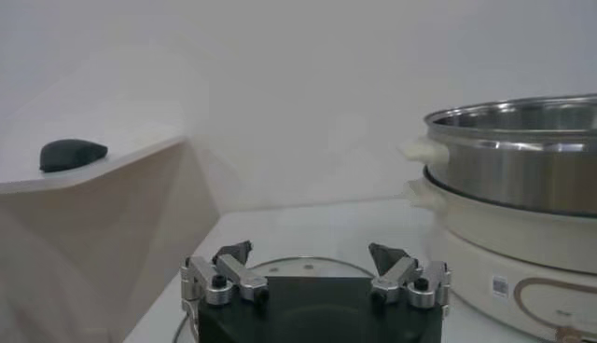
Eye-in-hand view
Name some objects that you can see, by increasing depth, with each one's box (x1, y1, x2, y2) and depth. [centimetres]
- stainless steel steamer pot: [403, 94, 597, 216], 27.3 cm
- white electric cooker: [401, 95, 597, 343], 29.0 cm
- black computer mouse: [40, 139, 108, 172], 44.4 cm

